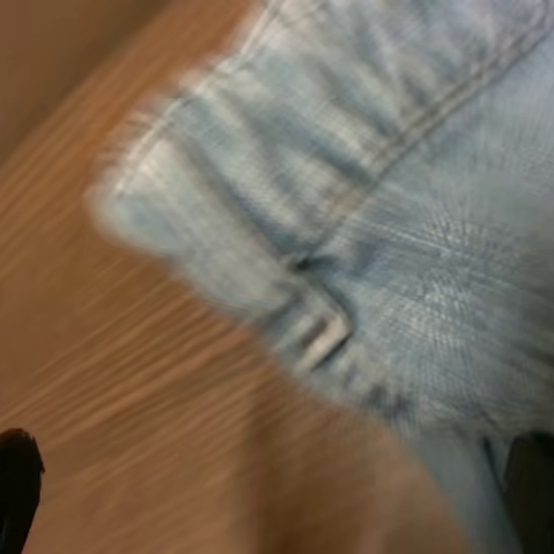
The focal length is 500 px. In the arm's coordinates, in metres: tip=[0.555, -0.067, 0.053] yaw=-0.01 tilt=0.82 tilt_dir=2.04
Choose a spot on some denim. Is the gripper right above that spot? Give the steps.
Denim: at (447, 182)
Where the gripper would land: (355, 444)
Error right in the image ≈ 0.030 m
Error up in the image ≈ 0.074 m
Image right, in the arm's axes = (cos(yaw), sin(yaw)) = (cos(-0.01), sin(-0.01)) = (1.000, -0.010)
Image up, in the arm's axes = (-sin(yaw), cos(yaw)) = (0.010, 1.000)
Move = error right × image right + error up × image up = 0.030 × (1.000, -0.010) + 0.074 × (0.010, 1.000) = (0.031, 0.074) m
New position = tip + move = (0.555, -0.067) + (0.031, 0.074) = (0.586, 0.007) m
Length of the move = √(0.031² + 0.074²) = 0.080 m
Lined up (within 0.02 m)? 0.080 ≥ 0.02, so no
